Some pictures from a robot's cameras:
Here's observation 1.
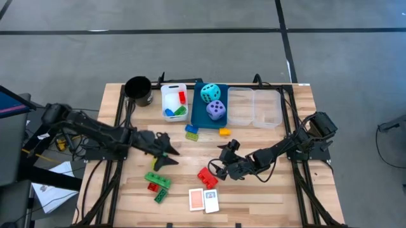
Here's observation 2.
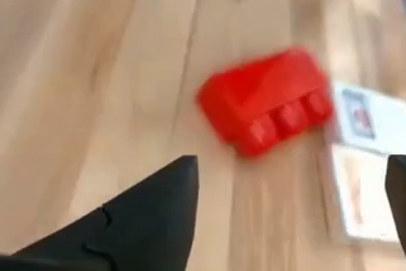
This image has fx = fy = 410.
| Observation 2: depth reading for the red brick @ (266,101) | 26.7 centimeters |
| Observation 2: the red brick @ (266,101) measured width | 5.8 centimeters |
